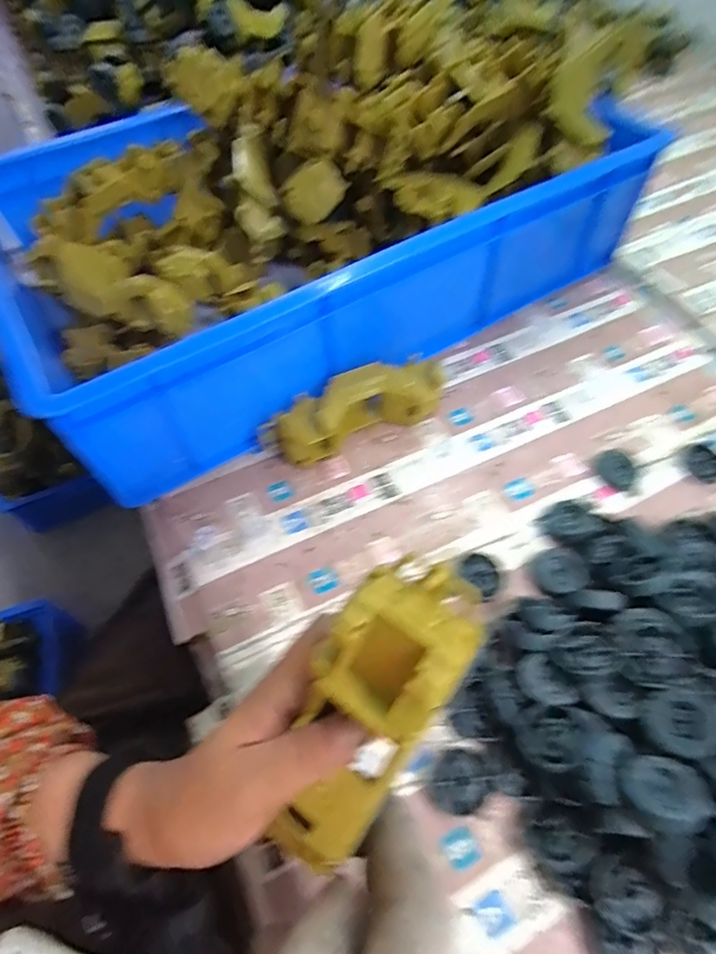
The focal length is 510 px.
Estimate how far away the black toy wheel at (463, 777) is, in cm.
33.8
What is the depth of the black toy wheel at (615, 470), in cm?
45.8
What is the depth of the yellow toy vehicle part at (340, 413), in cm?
47.5
